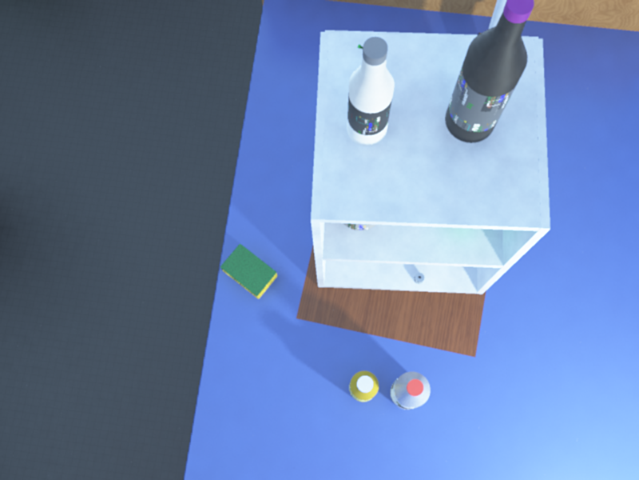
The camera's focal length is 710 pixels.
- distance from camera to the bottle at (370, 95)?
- Depth: 3.0 feet.
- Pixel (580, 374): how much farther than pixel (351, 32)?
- Looks like 1.1 feet.
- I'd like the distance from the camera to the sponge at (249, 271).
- About 4.9 feet from the camera.
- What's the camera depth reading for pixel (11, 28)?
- Pixel (11, 28) sits about 8.2 feet away.
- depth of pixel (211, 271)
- Looks like 7.4 feet.
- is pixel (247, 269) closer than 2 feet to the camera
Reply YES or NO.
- NO
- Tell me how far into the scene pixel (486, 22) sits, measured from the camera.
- 5.5 feet from the camera.
